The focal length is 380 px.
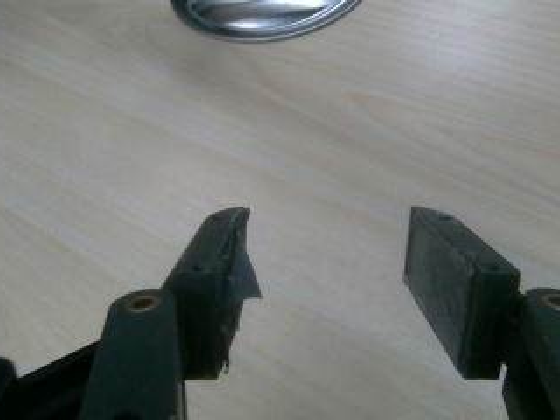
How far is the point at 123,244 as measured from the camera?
0.193m

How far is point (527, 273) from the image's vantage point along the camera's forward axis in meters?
0.161

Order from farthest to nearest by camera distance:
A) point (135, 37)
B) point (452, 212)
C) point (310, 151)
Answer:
point (135, 37), point (310, 151), point (452, 212)

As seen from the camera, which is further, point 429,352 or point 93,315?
point 93,315

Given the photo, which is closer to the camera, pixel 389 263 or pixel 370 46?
pixel 389 263

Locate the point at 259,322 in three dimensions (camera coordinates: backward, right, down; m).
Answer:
(-0.167, -0.009, 0.049)

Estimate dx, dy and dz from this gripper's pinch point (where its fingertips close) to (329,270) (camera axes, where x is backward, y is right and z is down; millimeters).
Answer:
(-61, 11, 21)

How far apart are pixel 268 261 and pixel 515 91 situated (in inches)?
6.37

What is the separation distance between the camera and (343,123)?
20.7 cm

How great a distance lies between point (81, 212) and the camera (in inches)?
8.07

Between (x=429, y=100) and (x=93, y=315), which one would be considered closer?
(x=93, y=315)

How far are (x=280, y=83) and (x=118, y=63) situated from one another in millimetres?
112

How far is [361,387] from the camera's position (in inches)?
5.93

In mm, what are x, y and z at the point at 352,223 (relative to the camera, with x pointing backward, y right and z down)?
(-182, 35, 6)

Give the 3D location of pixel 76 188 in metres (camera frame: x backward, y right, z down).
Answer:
(-0.213, -0.112, -0.012)

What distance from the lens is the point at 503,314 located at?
0.069m

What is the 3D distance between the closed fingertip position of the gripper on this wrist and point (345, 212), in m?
0.075

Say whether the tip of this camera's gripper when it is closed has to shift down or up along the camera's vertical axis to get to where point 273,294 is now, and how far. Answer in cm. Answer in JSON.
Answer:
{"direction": "down", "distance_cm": 3.2}

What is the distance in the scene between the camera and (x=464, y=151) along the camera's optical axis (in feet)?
0.624

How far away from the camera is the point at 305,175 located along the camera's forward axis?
19.7 cm

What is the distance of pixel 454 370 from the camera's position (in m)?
0.148

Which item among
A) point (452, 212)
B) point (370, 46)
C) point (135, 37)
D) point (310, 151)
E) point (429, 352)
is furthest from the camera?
point (135, 37)

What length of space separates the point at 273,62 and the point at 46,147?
0.477ft

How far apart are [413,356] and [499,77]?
15.9cm

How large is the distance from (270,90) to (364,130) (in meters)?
0.062

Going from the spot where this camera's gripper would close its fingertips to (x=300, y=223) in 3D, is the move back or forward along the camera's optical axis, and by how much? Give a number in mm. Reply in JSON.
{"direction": "forward", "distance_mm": 73}

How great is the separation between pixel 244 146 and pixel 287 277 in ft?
0.257
